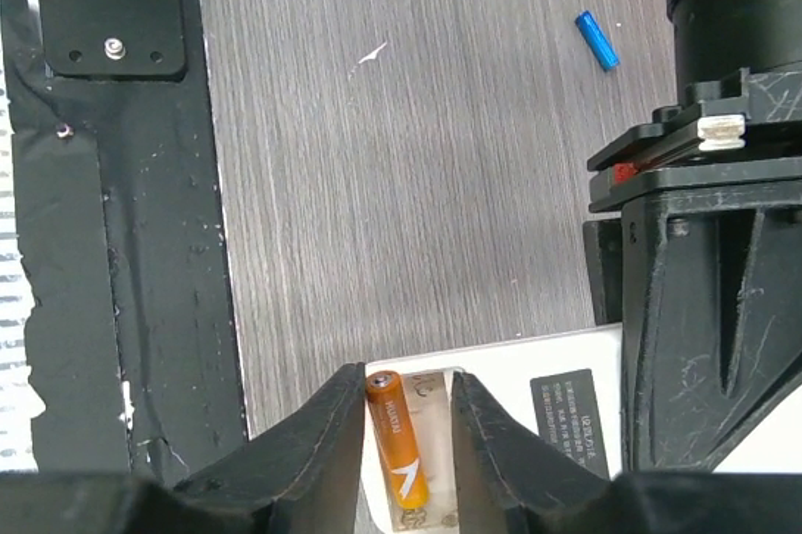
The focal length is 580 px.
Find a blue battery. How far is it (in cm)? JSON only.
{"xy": [593, 34], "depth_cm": 39.6}
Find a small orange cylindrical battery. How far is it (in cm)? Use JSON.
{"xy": [396, 442], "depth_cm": 15.6}
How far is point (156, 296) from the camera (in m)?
0.312
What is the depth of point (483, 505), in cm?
8.1
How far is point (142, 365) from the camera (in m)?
0.307
